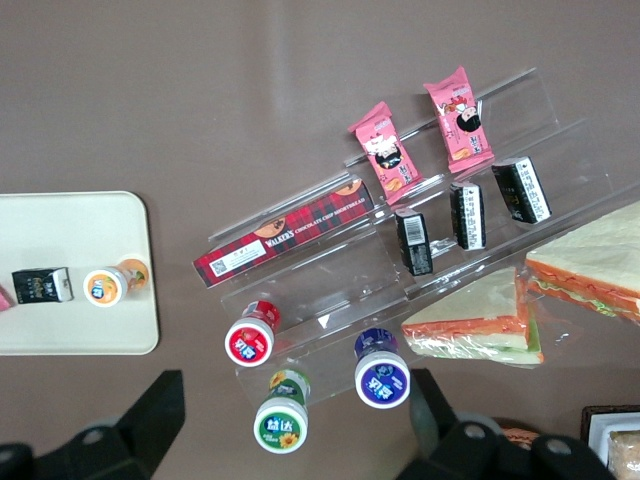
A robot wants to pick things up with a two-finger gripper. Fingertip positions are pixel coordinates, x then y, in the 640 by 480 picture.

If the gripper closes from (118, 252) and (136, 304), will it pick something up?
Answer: Yes

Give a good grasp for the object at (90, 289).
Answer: [[102, 260], [127, 304]]

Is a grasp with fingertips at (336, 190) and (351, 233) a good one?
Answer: No

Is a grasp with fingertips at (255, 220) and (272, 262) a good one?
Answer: Yes

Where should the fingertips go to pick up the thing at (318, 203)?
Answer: [[273, 209], [296, 253]]

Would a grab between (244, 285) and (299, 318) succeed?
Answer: No

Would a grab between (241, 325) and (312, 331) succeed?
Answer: No

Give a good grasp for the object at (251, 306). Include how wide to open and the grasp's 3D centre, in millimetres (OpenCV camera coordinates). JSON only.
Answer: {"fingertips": [[227, 319], [282, 347]], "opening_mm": 77, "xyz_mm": [-85, 115, 474]}

